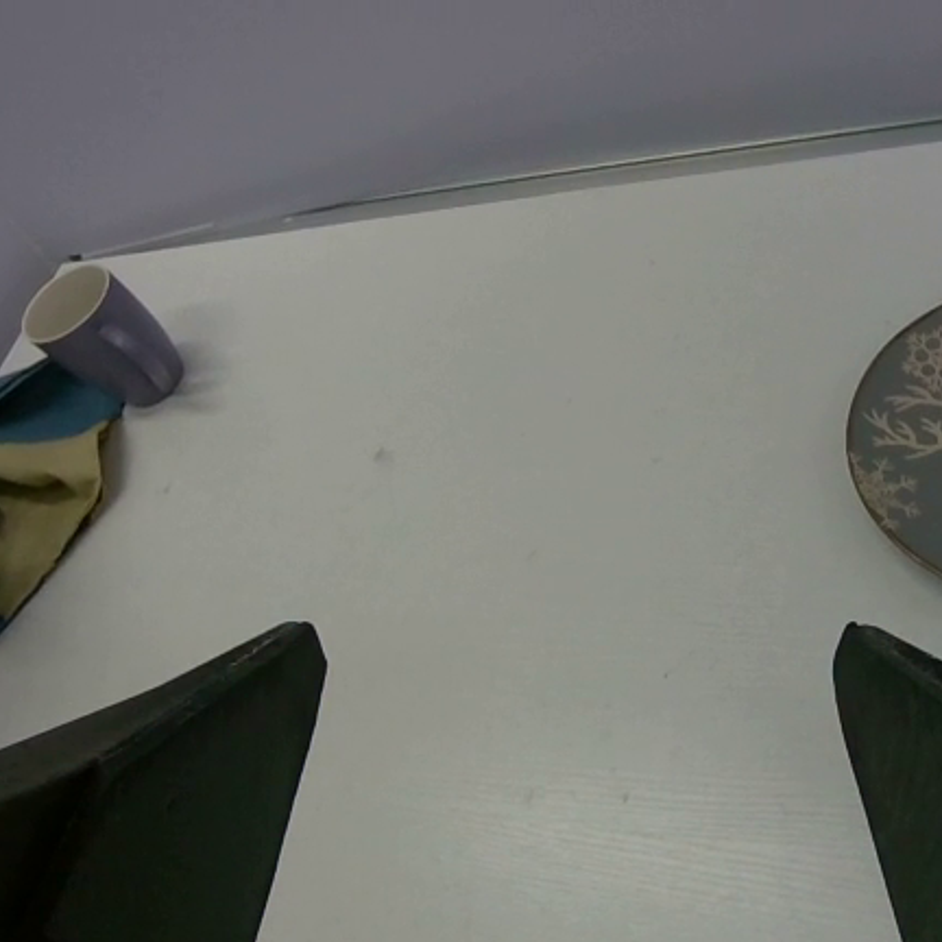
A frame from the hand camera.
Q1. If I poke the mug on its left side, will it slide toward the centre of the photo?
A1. yes

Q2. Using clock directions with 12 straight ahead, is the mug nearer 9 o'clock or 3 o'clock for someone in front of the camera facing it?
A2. 3 o'clock

